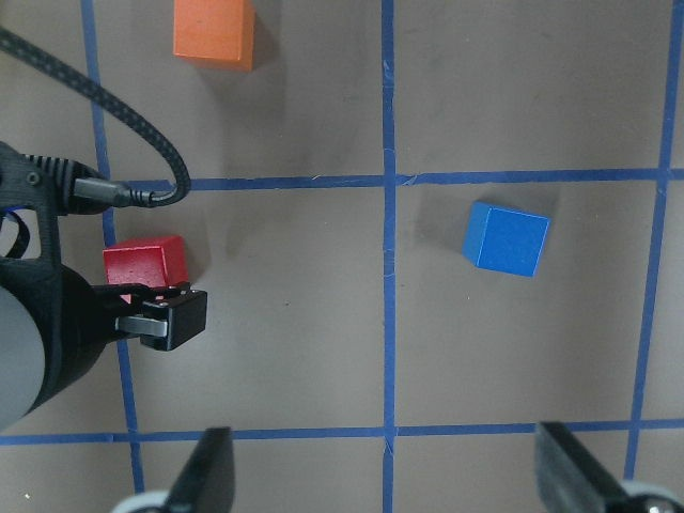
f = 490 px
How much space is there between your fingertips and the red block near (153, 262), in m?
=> 0.289 m
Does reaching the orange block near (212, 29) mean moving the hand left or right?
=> left
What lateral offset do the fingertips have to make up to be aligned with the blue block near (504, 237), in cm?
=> right by 11.3 cm
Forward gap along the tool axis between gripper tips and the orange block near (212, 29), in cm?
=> 21.7 cm
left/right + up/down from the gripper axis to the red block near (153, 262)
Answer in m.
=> left by 0.164 m and up by 0.032 m
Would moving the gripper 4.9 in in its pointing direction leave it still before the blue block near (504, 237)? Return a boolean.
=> true
